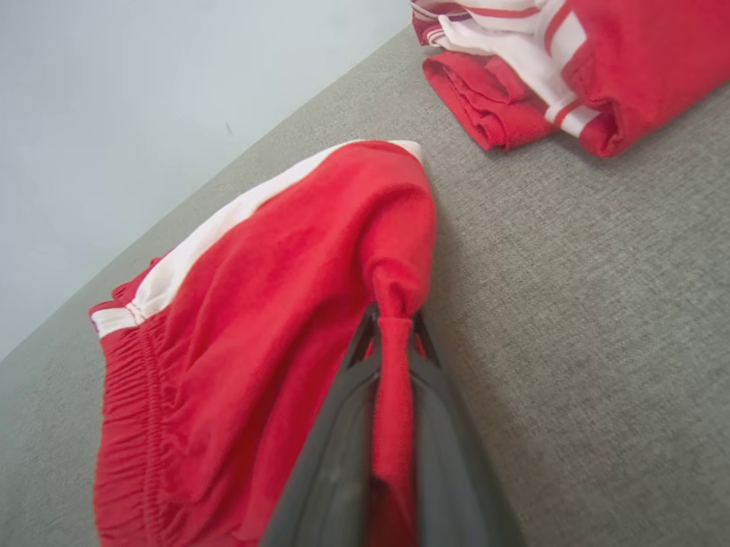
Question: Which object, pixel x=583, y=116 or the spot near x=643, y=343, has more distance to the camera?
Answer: Pixel x=583, y=116.

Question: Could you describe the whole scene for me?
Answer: A dark gripper is pinching a red garment with white trim and a gathered, elastic-looking edge, which lies on a grey fabric-like surface. Another bundle of folded red and white cloth sits at the upper right. Beyond the edge of the grey surface is a plain, pale area.

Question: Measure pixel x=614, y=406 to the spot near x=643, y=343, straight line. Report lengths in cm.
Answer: ~2.0 centimeters.

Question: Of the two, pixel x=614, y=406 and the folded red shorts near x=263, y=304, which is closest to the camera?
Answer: Pixel x=614, y=406.

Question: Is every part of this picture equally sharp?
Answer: No, the gripper jaws look blurry up close

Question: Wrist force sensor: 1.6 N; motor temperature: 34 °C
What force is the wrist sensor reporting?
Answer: The wrist sensor is reporting a force of 1.6 N.

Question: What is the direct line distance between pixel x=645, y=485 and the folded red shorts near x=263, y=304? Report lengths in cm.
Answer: ~12.2 centimeters.

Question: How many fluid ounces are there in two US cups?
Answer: There are 16 US fluid ounces in two US cups.

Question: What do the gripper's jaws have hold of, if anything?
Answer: A red garment with white trim

